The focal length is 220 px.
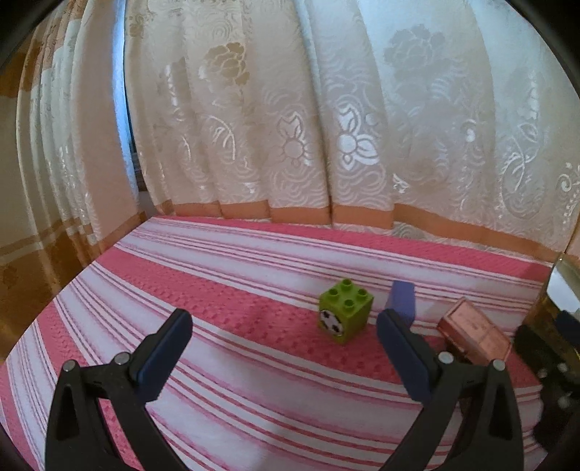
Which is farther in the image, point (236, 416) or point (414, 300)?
point (414, 300)

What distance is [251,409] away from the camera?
0.125m

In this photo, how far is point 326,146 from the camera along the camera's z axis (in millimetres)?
254

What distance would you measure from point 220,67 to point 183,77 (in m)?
0.067

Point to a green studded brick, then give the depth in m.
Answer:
(346, 315), 0.148 m

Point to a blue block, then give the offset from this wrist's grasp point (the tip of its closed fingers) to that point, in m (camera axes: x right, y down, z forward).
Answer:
(402,299), offset (0.093, 0.005, 0.021)

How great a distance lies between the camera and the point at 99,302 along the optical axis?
218mm

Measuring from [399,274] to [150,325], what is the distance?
0.282 m

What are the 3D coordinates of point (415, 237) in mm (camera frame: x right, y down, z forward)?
(204, -16, 300)

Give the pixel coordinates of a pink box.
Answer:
(475, 332)

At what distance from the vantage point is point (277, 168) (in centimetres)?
29.4

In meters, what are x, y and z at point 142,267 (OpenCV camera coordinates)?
(-0.211, 0.029, 0.282)

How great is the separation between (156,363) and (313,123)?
272 mm

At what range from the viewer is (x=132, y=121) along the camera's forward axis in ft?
1.039

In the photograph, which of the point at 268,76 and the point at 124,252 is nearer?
the point at 268,76

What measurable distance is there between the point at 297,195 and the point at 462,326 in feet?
0.853

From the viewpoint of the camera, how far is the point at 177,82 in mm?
248

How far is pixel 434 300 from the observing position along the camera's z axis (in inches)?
7.50

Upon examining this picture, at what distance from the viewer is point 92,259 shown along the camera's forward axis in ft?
1.089

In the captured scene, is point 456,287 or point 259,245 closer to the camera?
point 456,287
